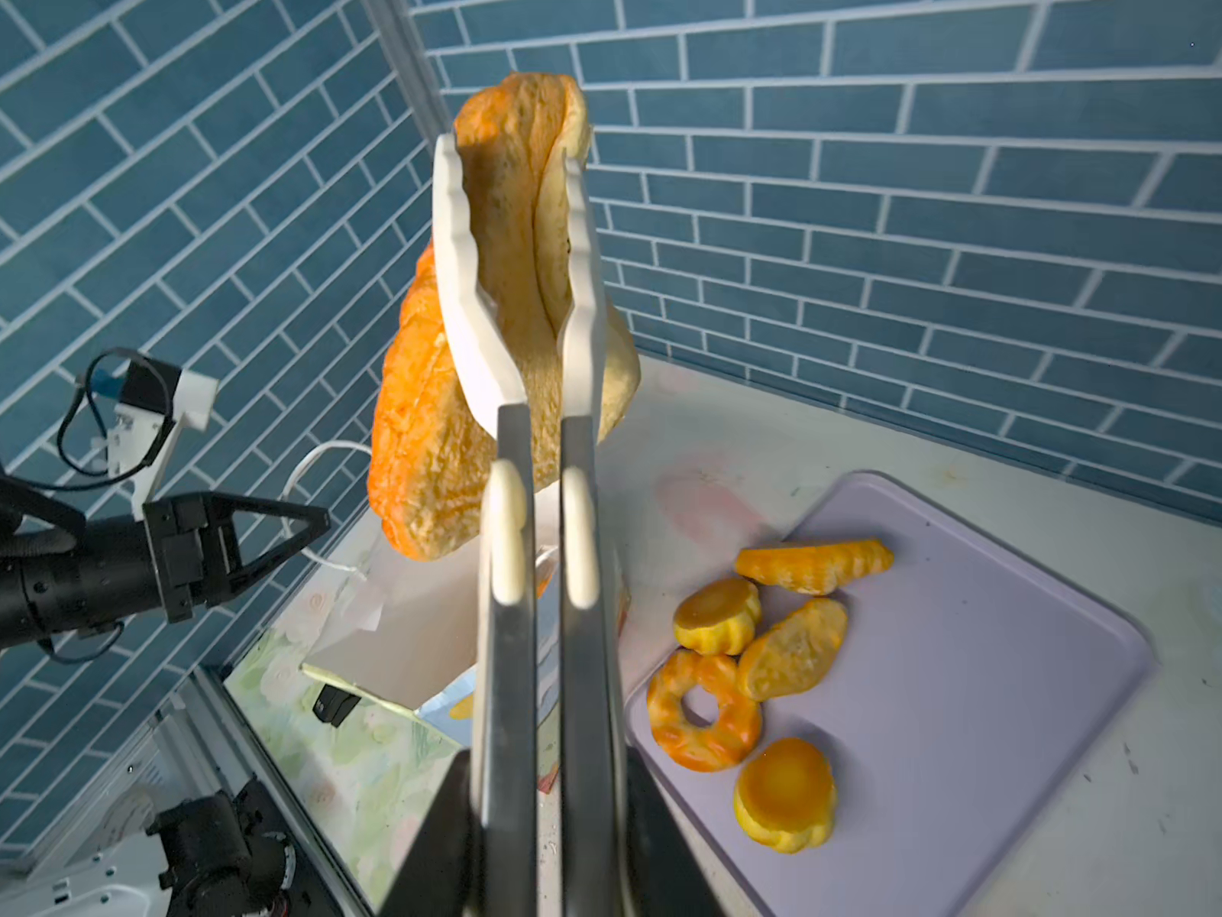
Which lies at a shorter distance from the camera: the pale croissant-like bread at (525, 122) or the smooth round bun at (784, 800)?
the pale croissant-like bread

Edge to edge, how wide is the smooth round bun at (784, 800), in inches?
3.3 inches

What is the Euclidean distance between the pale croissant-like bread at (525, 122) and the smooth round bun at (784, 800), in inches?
18.5 inches

